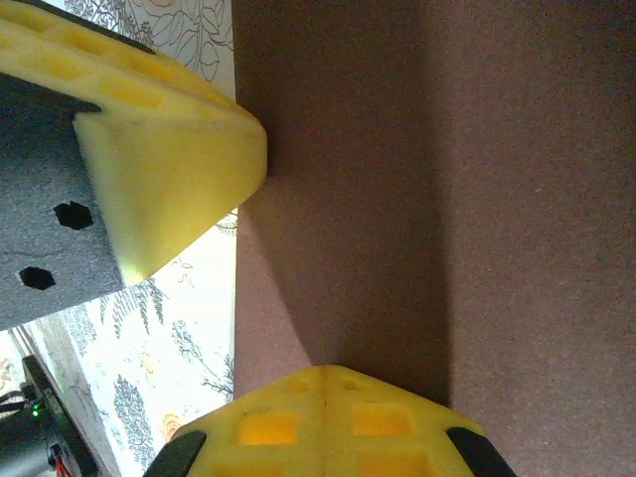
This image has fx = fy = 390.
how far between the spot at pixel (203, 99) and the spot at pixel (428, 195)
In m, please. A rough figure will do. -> 0.05 meters
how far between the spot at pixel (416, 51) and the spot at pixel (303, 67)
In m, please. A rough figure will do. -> 0.03 meters
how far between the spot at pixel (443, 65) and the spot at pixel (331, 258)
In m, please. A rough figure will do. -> 0.04 meters
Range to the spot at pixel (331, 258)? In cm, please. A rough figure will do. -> 9 centimeters
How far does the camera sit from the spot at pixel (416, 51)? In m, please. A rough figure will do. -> 0.06 meters
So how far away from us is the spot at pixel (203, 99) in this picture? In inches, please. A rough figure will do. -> 3 inches
